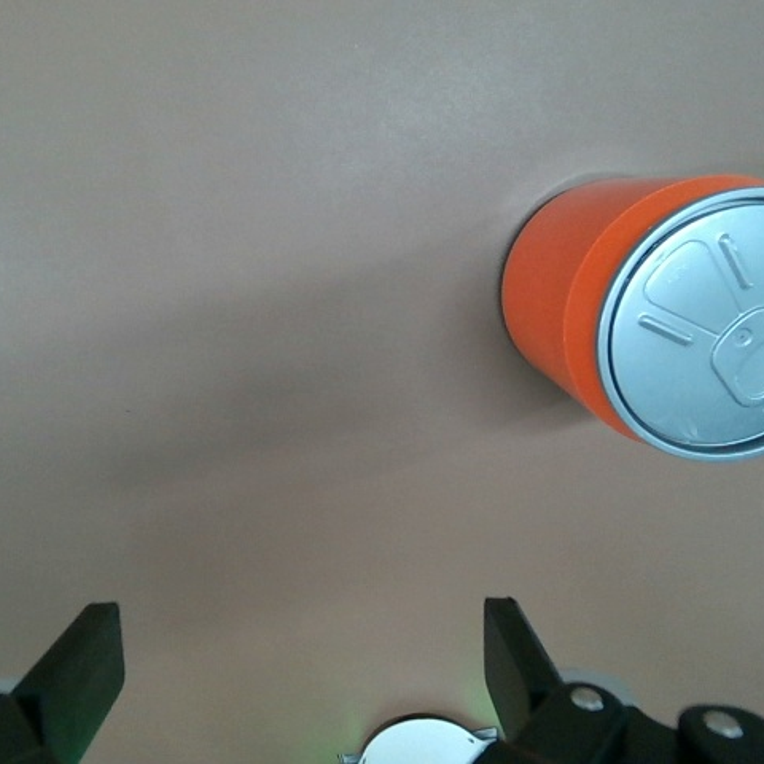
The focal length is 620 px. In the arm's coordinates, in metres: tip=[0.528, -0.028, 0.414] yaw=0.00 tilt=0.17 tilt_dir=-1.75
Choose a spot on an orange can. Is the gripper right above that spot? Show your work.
Orange can: at (682, 303)
Spot straight below the gripper: (341, 320)
Error right in the image ≈ 0.205 m
Error up in the image ≈ 0.046 m
Image right, in the arm's axes = (cos(yaw), sin(yaw)) = (cos(0.00), sin(0.00)) = (1.000, 0.000)
Image up, in the arm's axes = (-sin(yaw), cos(yaw)) = (0.000, 1.000)
Move = error right · image right + error up · image up = 0.205 · (1.000, 0.000) + 0.046 · (0.000, 1.000) = (0.205, 0.046) m
Target = tip + move = (0.528, -0.028) + (0.205, 0.046) = (0.733, 0.018) m
Length of the move = √(0.205² + 0.046²) = 0.210 m
Lined up (within 0.02 m)? 0.210 ≥ 0.02, so no
